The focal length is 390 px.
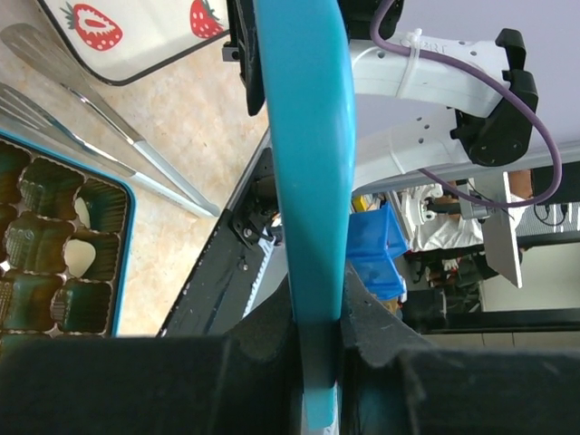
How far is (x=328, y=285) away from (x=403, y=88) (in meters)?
0.356

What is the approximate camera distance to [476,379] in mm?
37

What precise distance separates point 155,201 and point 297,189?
43.7cm

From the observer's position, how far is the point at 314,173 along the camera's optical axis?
6.8 centimetres

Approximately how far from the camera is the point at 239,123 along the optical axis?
0.659 meters

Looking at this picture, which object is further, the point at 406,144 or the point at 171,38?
the point at 171,38

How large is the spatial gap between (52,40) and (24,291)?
0.243m

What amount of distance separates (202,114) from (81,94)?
192 mm

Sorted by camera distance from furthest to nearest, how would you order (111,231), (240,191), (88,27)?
(240,191) → (88,27) → (111,231)

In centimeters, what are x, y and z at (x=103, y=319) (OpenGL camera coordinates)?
(-15.7, -8.6, -34.3)

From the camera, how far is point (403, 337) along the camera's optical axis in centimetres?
7.7

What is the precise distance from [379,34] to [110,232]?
0.987ft

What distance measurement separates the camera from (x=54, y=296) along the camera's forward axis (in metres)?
0.316

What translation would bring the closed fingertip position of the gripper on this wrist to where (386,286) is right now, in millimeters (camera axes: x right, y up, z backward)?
(252, -170, -904)

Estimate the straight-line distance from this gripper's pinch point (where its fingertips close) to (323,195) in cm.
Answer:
8.2

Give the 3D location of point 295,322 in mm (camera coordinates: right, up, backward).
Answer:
(2, -25, -93)

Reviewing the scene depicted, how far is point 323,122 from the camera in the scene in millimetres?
63

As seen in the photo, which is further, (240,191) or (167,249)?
(240,191)

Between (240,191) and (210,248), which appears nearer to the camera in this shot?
(210,248)

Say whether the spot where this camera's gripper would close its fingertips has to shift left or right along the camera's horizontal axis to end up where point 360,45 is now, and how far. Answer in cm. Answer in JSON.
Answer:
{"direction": "right", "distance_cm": 5.3}

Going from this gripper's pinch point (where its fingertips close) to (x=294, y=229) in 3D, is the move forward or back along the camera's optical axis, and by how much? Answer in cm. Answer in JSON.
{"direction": "back", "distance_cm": 7.3}

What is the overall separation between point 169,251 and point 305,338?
0.417 m

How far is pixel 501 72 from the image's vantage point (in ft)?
1.223

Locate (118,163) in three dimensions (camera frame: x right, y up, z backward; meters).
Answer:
(-0.177, 0.056, -0.419)

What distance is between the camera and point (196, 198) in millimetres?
539

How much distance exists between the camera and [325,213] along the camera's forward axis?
2.89 inches

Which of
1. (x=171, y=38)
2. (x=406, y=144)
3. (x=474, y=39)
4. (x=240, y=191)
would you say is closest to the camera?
(x=406, y=144)
